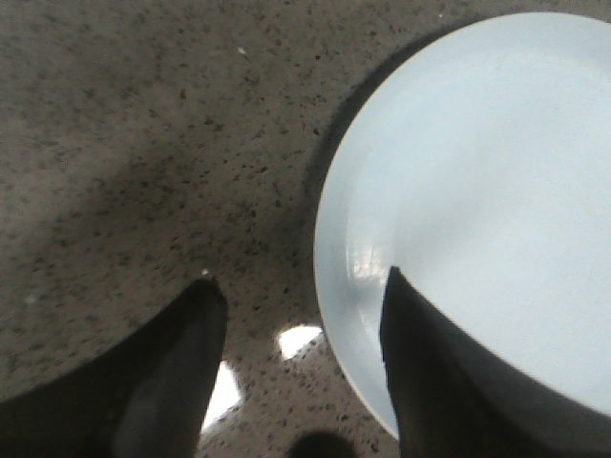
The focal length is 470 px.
Question: I want to know how far the surface at (43, 87) is from the camera. Reply in plain English.
Answer: That's 18.7 cm.

Question: What's the range from the camera to the surface at (410, 222)? Reply in plain English.
Answer: 19.6 cm.

Question: Identify whichever of the surface at (431, 424) and the surface at (278, 325) lies farther from the camera. Reply in plain English.
Answer: The surface at (278, 325) sits farther back.

Question: Find the distance between the surface at (92, 93) and the camera. Reply in plain English.
Answer: Estimated at 18.8 cm.

Question: At what distance from the camera does the surface at (35, 225) appear? Reply in plain English.
Answer: 18.7 cm or so.

Question: Estimate the true distance between the surface at (431, 424) and the surface at (337, 105). Reply in plain English.
Answer: My estimate is 13.6 cm.

Question: What's the camera depth reading for the surface at (337, 105)? Reply in plain English.
Answer: Estimated at 19.6 cm.

